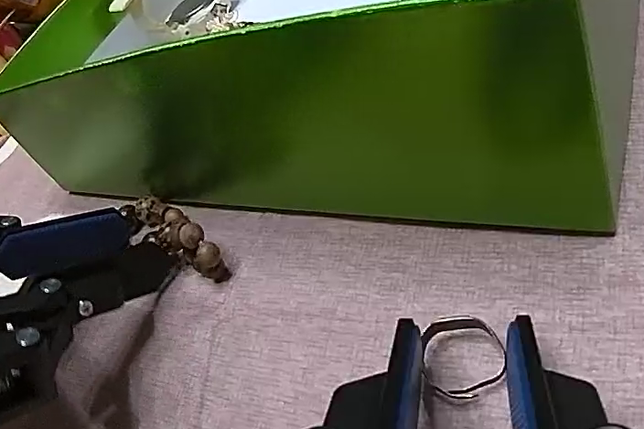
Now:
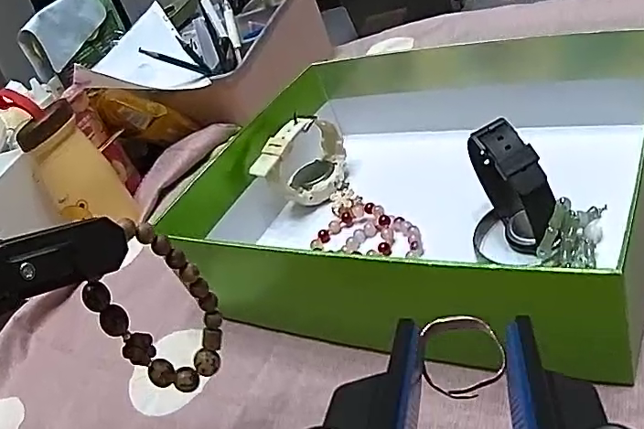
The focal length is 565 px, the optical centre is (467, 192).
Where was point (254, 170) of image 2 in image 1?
[115, 6]
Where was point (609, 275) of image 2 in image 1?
out of view
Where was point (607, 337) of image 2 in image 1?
[563, 140]
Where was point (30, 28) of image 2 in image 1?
out of view
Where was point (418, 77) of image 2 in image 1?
out of view
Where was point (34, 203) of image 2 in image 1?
out of view
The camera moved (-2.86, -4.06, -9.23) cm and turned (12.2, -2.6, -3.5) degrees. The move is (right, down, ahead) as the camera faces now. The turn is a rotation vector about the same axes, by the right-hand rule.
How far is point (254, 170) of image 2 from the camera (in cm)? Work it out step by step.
In image 1: (115, 6)
Lens distortion: too large to triangulate
Depth by eye ≈ 36.6 cm
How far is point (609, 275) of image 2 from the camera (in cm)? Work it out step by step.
In image 1: out of view, so can't triangulate
Depth by eye ≈ 18.6 cm
